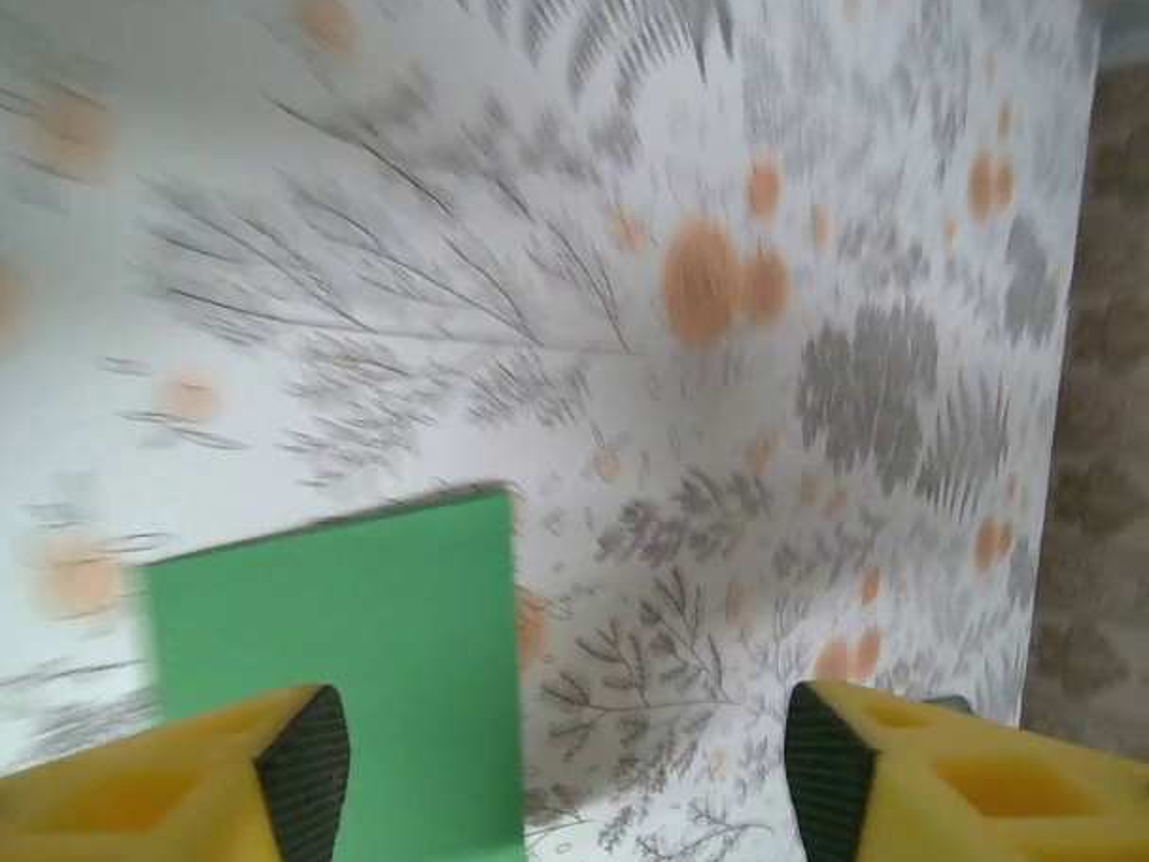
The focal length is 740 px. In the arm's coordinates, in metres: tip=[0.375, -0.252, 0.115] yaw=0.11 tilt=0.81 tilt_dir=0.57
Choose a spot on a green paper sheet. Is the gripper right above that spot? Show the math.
Green paper sheet: at (390, 607)
Going straight down, the gripper lands at: (253, 559)
Offset right in the image ~ 0.035 m
Offset up in the image ~ -0.020 m
Image right, in the arm's axes = (cos(yaw), sin(yaw)) = (cos(0.11), sin(0.11)) = (0.994, 0.110)
Image up, in the arm's axes = (-sin(yaw), cos(yaw)) = (-0.110, 0.994)
Move = offset right * image right + offset up * image up = 0.035 * (0.994, 0.110) + (-0.020) * (-0.110, 0.994) = (0.037, -0.016) m
Goal = tip + move = (0.375, -0.252) + (0.037, -0.016) = (0.412, -0.268) m
Distance to move = sqrt(0.037**2 + (-0.016)**2) = 0.040 m
Lined up (within 0.02 m)? 0.040 >= 0.02, so no
